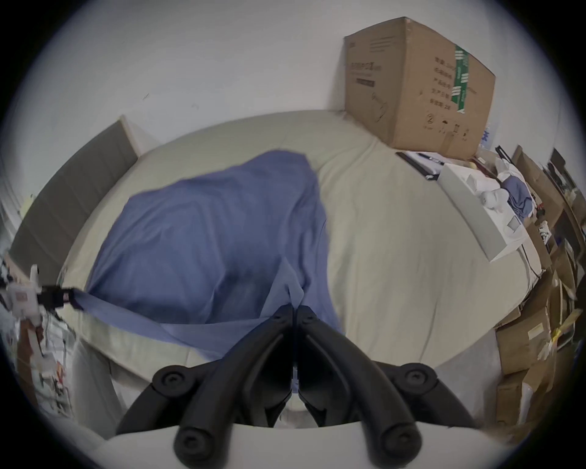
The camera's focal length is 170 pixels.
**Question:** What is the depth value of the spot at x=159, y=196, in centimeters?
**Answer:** Around 39.8 centimeters.

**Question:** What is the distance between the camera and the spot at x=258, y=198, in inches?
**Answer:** It's roughly 13.1 inches from the lens.

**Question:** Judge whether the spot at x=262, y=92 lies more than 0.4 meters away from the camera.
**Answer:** Yes

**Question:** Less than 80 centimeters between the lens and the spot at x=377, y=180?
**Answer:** Yes

